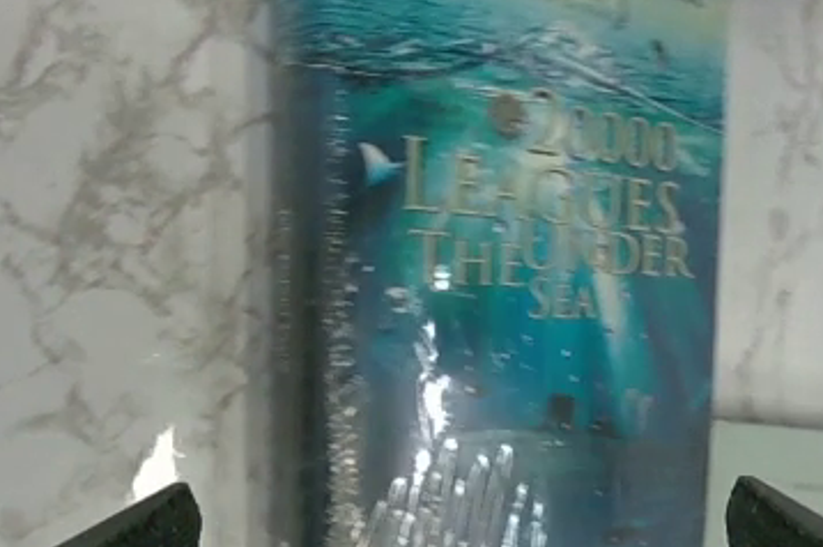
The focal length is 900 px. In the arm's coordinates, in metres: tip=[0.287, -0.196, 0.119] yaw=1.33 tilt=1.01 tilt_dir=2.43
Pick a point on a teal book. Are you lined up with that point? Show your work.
Teal book: at (504, 40)
Going straight down, the gripper lands at: (222, 451)
Error right in the picture ≈ 0.067 m
Error up in the picture ≈ 0.110 m
Picture right, in the arm's axes = (cos(yaw), sin(yaw)) = (cos(1.33), sin(1.33)) = (0.238, 0.971)
Picture up, in the arm's axes = (-sin(yaw), cos(yaw)) = (-0.971, 0.238)
Move = error right × picture right + error up × picture up = 0.067 × (0.238, 0.971) + 0.110 × (-0.971, 0.238) = (-0.091, 0.091) m
New position = tip + move = (0.287, -0.196) + (-0.091, 0.091) = (0.196, -0.105) m
Distance to move = √((-0.091)² + 0.091²) = 0.129 m
Lined up (within 0.02 m)? 0.129 ≥ 0.02, so no
